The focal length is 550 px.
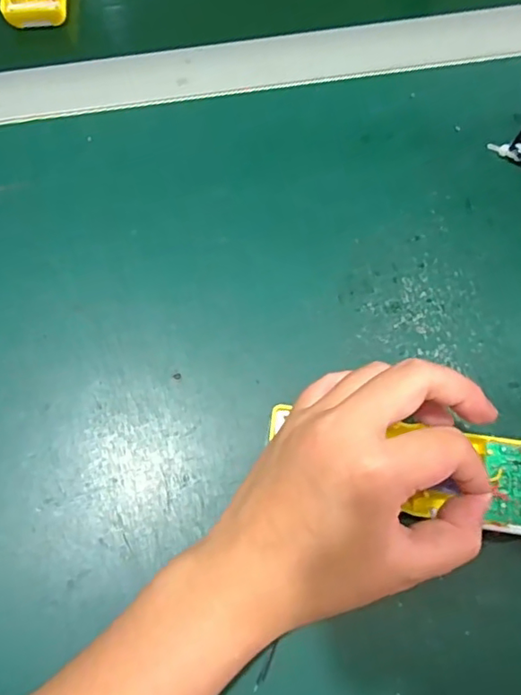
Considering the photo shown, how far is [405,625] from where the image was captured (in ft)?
0.86

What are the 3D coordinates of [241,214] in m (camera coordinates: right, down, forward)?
(-0.012, -0.080, 0.327)

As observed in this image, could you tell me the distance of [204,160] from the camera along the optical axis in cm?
33.2

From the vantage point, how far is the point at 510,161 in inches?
13.40

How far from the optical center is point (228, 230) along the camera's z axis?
1.058 ft

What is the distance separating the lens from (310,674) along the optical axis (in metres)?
0.26

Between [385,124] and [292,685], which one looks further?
[385,124]

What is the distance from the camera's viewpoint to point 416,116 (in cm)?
35.1

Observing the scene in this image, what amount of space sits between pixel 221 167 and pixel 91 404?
0.526 feet

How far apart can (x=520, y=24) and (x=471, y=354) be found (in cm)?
24.7

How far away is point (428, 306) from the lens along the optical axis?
12.32 inches

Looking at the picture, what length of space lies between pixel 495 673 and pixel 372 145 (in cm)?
29.0

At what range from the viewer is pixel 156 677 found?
0.671 feet

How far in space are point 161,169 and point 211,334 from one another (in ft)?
0.36

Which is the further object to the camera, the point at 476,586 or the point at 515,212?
the point at 515,212

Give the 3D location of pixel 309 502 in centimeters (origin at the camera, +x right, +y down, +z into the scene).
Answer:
(1.8, 5.8, 20.8)

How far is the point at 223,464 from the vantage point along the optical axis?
284mm

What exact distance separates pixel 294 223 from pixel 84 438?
0.17 m

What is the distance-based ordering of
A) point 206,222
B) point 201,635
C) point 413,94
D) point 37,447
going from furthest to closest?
point 413,94, point 206,222, point 37,447, point 201,635

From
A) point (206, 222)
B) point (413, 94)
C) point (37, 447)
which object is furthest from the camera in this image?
point (413, 94)

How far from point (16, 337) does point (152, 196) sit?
11.4cm

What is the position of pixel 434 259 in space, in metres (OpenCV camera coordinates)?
(0.100, -0.051, 0.321)

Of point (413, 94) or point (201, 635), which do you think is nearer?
point (201, 635)
